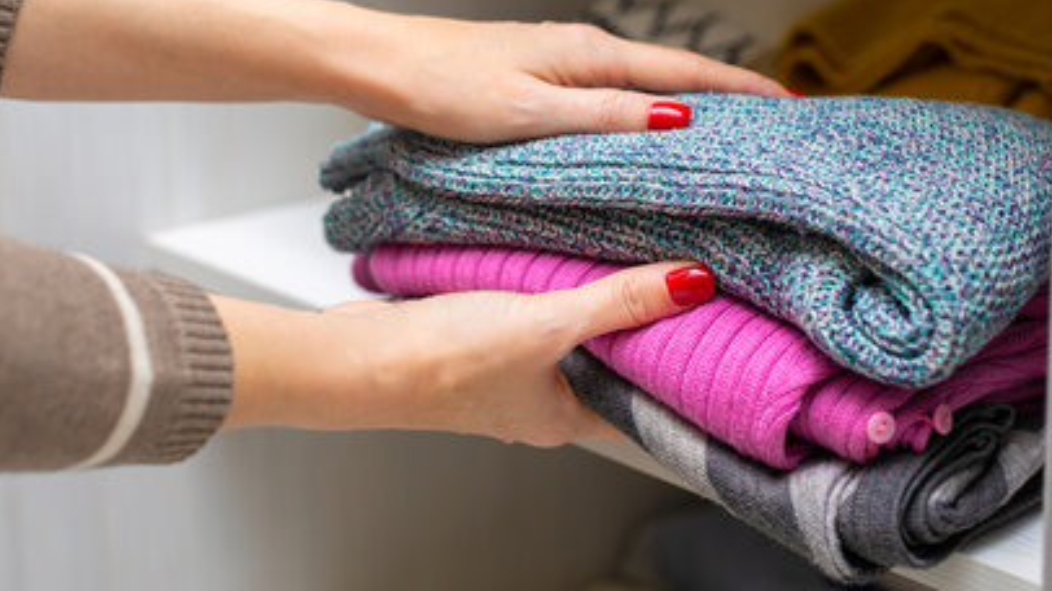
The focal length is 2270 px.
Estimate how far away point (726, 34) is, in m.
1.19
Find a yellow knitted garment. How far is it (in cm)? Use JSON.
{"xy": [949, 14], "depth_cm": 110.0}
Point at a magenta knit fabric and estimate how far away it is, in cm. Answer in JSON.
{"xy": [742, 359], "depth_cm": 84.9}
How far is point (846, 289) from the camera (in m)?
0.83
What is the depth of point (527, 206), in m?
0.94
